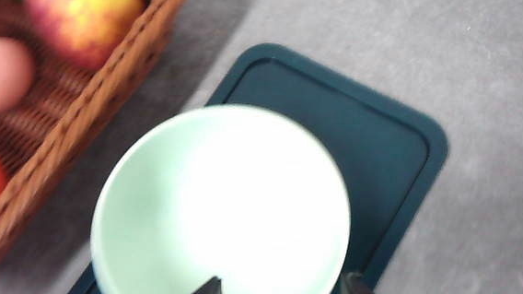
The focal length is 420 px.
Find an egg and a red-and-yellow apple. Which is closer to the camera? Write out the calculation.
Egg: at (6, 62), depth ~ 27.6 cm
Red-and-yellow apple: at (82, 10), depth ~ 24.6 cm
Compare the depths: 24.6 < 27.6
Closer: red-and-yellow apple
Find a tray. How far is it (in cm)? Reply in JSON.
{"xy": [389, 149], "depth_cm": 28.1}
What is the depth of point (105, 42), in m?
0.26
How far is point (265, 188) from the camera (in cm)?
25.3
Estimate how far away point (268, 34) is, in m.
0.32
